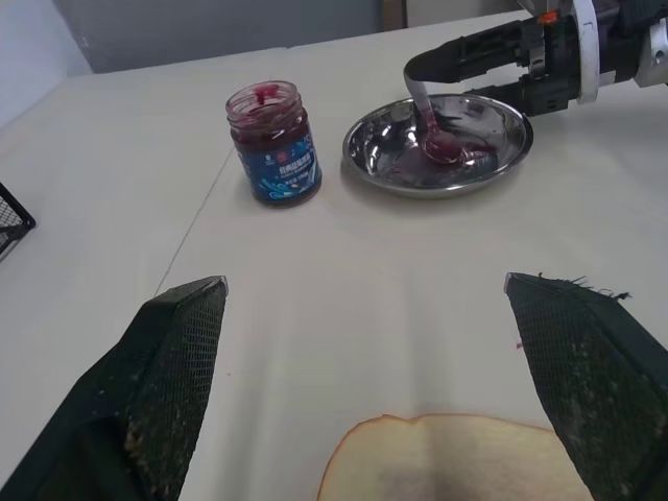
Whats the length of the red-lidded jar @ <267, 117>
Give it in metres.
Answer: 0.089m.
Is the red-lidded jar @ <267, 117> more than 0.1m in width? (Y/N)
Answer: N.
please estimate depth for the red-lidded jar @ <267, 117>
Give it in metres.
Answer: 0.272m.
